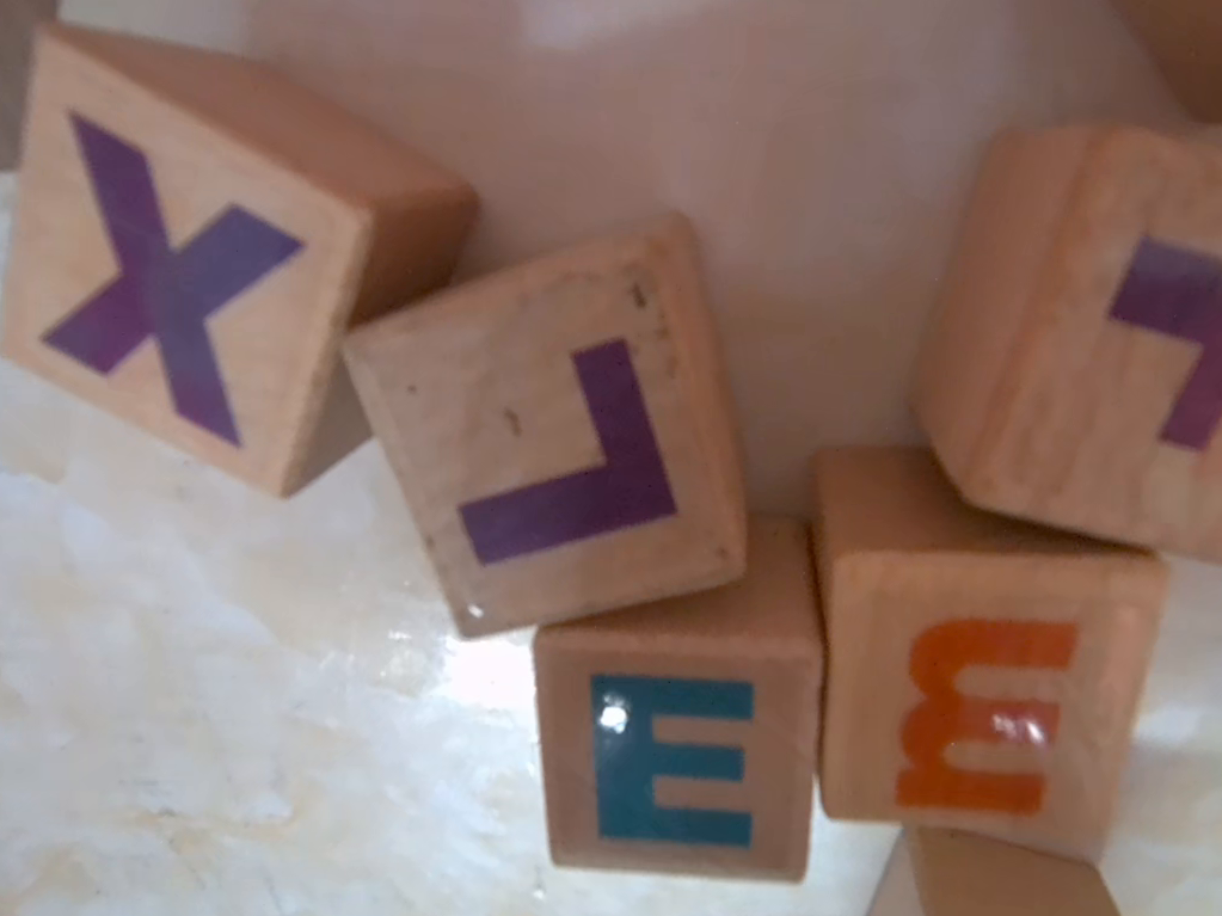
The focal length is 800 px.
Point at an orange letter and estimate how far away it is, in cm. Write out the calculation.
Pixel: (951, 718)
Opposite edges: (912, 708), (1058, 720)
Size in pixels = sqrt((1058 - 912)^2 + (720 - 708)^2) = 146 px
Physical size ≈ 1.4 cm
Depth = focal length * physical size / size in pixels = 800 * 1.4 / 146 = 7.7 cm
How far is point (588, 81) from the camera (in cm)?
8.7
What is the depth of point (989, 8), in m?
0.080
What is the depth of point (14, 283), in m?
0.072
